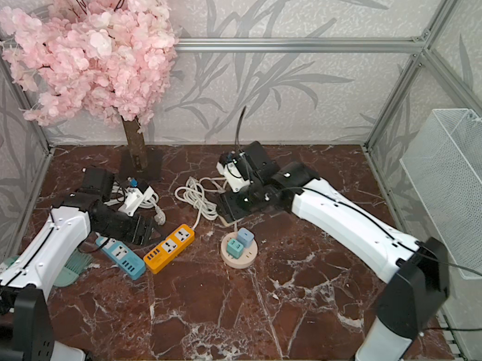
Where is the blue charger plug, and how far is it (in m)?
(245, 237), 0.922 m
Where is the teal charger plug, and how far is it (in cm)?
(233, 249), 89.4 cm
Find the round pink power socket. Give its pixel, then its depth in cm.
(249, 256), 92.8 cm
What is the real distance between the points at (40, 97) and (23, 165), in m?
0.485
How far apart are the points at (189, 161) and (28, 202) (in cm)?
55.2
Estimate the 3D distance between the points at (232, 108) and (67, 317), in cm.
79.8
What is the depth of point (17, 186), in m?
1.101
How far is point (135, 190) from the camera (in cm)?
77.5
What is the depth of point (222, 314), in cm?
85.4
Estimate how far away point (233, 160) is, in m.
0.672
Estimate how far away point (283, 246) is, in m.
0.978
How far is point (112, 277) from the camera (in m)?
0.919
